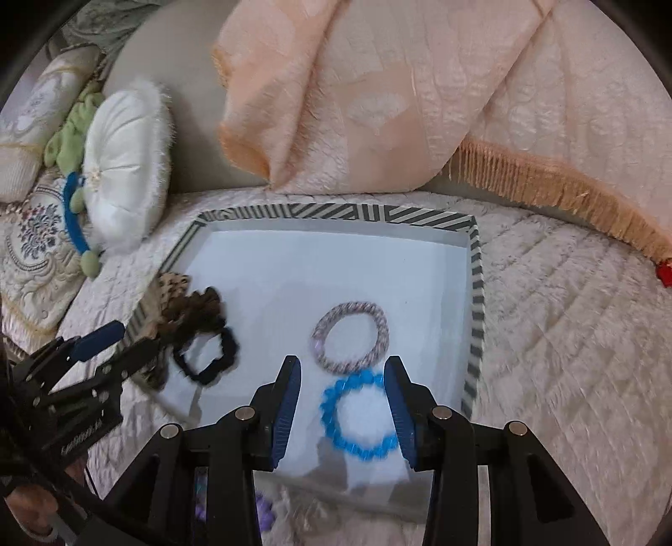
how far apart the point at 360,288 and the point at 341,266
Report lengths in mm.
31 mm.
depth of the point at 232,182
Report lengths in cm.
44 cm.
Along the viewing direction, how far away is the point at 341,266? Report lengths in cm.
23 cm.
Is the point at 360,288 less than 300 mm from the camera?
Yes.
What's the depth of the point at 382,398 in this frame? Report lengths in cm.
16 cm.
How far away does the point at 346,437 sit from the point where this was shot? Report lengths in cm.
15 cm.
